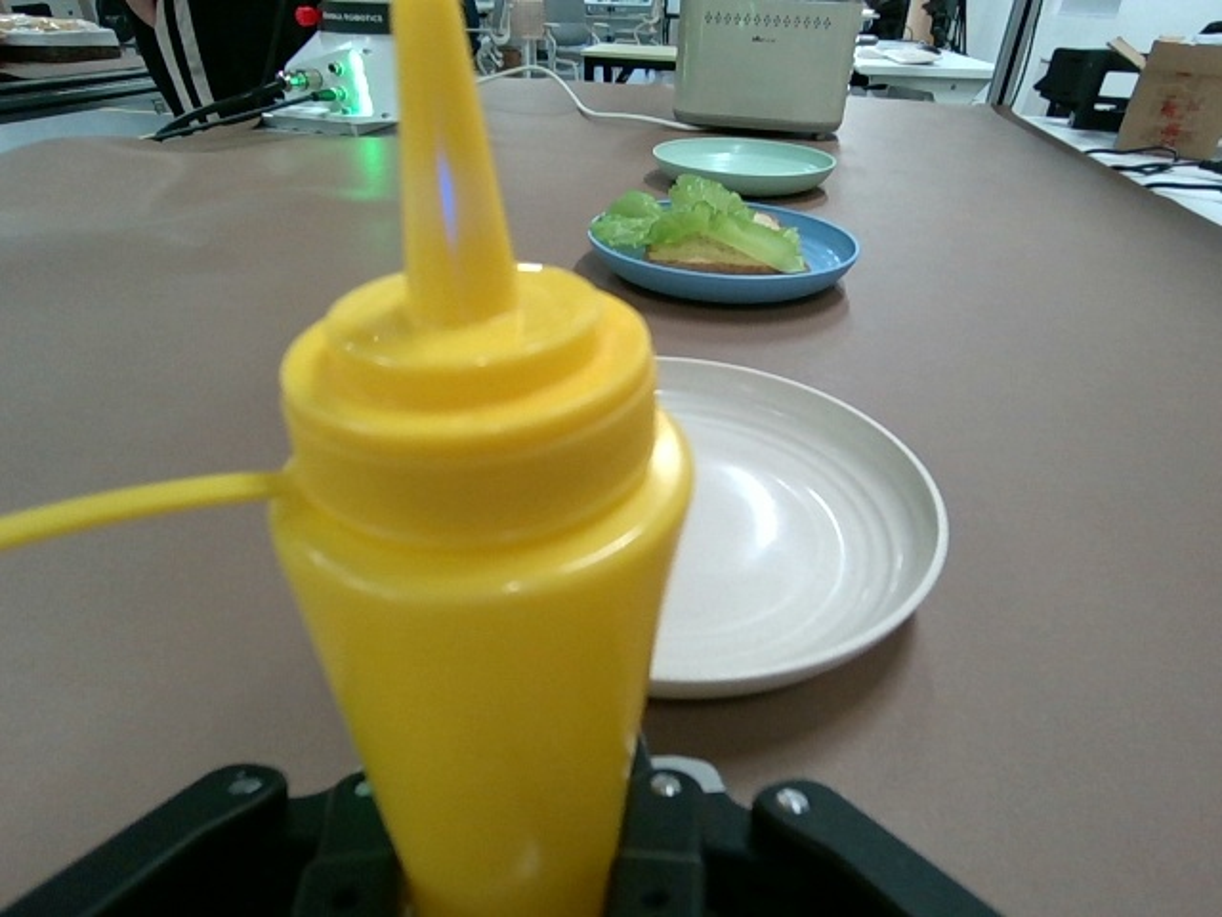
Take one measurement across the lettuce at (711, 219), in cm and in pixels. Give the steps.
Actual size ≈ 14.5 cm
Edge pixels: (610, 206), (798, 232)
Size in pixels = √((798 − 610)² + (232 − 206)²) = 190 px
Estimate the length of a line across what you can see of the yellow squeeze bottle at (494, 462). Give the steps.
Actual size ≈ 3.7 cm
Edge pixels: (295, 448), (689, 476)
Size in pixels = √((689 − 295)² + (476 − 448)²) = 395 px
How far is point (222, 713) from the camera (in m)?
0.21
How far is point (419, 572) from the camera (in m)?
0.06
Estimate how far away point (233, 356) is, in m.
0.40
